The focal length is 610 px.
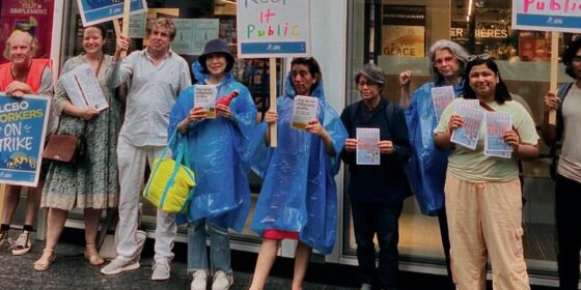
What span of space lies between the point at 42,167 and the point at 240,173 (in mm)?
2158

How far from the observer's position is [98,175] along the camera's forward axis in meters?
5.49

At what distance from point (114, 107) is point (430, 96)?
285 centimetres

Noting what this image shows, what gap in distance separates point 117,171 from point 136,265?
0.87 m

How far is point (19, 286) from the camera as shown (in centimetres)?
497

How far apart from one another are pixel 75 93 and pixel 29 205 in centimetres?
143

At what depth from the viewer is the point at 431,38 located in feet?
18.6

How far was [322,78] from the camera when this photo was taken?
16.5 ft

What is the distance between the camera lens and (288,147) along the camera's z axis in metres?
4.67

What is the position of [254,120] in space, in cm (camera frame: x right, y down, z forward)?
(-29, -20, 500)

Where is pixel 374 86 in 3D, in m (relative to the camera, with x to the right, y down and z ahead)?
(0.63, -0.44, 4.53)

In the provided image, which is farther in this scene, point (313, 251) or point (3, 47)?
point (3, 47)

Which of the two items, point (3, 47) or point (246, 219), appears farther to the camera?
point (3, 47)

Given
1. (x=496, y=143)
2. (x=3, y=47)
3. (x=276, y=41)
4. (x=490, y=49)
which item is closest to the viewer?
(x=496, y=143)

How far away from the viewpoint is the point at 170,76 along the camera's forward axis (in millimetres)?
5288

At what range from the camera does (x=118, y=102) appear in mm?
5675

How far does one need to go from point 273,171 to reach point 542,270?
7.78 ft

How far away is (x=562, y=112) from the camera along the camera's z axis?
423 centimetres

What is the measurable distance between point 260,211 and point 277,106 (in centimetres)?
83

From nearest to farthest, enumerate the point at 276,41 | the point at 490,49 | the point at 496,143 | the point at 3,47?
the point at 496,143 < the point at 276,41 < the point at 490,49 < the point at 3,47

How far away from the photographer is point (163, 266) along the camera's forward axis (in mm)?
5259

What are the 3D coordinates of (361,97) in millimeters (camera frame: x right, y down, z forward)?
(603, -401, 5114)
